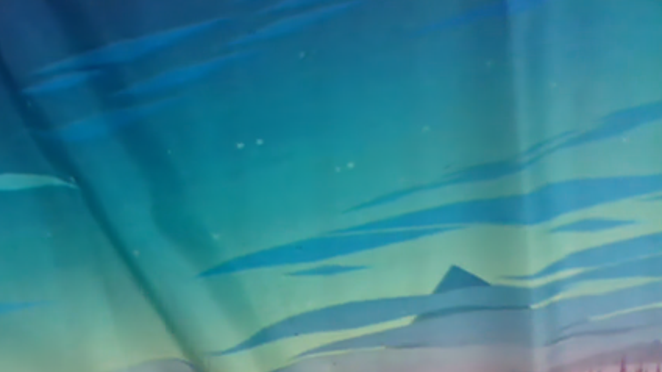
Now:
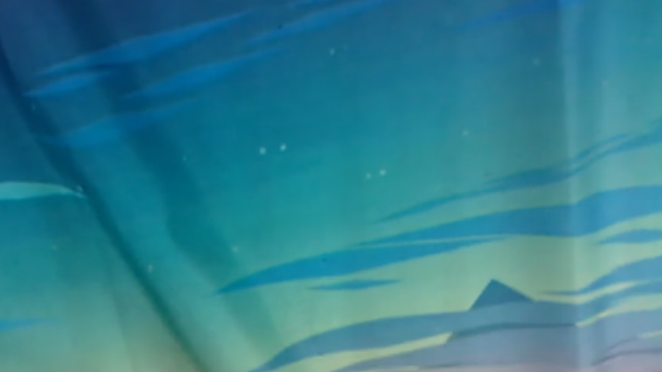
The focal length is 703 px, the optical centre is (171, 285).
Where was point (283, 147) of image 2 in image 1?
[259, 142]
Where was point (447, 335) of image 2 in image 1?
[412, 317]
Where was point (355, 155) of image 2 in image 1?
[325, 149]
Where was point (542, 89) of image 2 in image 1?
[496, 89]
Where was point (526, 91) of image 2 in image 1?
[481, 91]
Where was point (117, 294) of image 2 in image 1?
[106, 278]
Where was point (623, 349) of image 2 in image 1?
[575, 330]
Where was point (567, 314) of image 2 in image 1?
[522, 298]
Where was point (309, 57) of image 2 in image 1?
[283, 58]
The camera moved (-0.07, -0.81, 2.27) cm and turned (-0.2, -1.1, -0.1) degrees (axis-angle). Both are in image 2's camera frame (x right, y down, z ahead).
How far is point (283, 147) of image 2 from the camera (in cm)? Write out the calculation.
In image 1: (259, 142)
Lens distortion: small
Without the rotation = (259, 142) rotated by (0.2, 1.1, 0.1) degrees = (273, 139)
Shift in x = 273 − 283 = -10 px
Pixels from centre = 273 − 171 = 102 px
Depth = (focal length × move right − pixels from centre × move ahead) / shift = (703 × (-0.07) − 102 × 2.27) / (-10) = (-49.21 − 231.54) / (-10) = -280.75 / (-10) = 28.1 cm
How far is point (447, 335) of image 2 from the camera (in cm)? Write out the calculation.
In image 1: (412, 317)
Lens distortion: small
Without the rotation = (412, 317) rotated by (0.2, 1.1, 0.1) degrees = (427, 315)
Shift in x = 427 − 447 = -20 px
Pixels from centre = 427 − 171 = 256 px
Depth = (focal length × move right − pixels from centre × move ahead) / shift = (703 × (-0.07) − 256 × 2.27) / (-20) = (-49.21 − 581.12) / (-20) = -630.33 / (-20) = 31.5 cm
